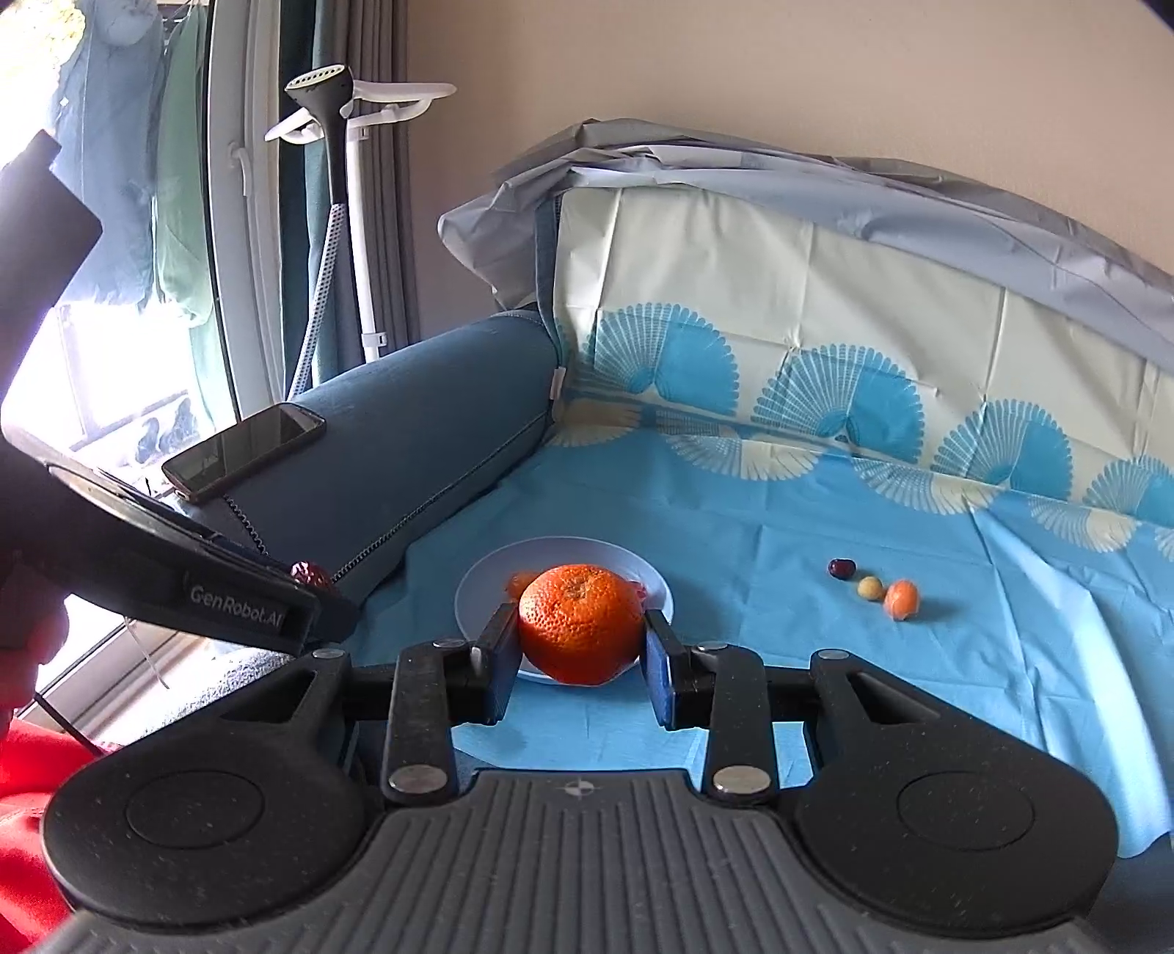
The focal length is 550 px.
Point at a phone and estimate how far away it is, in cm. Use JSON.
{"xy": [202, 472], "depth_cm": 38.5}
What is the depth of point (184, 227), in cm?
102.6
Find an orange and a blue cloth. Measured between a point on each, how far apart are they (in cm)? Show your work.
Orange: at (580, 617), depth ≈ 12.5 cm
Blue cloth: at (1033, 664), depth ≈ 40.2 cm
Gap across the image ≈ 48.6 cm
Depth gap = 40.2 - 12.5 = 27.7 cm
Straight-line distance = √(gap across the image² + depth gap²) = √(48.6² + 27.7²) = 55.9 cm
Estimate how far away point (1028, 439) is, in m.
0.642
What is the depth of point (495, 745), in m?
0.373
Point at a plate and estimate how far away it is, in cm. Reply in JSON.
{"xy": [478, 597], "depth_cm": 49.7}
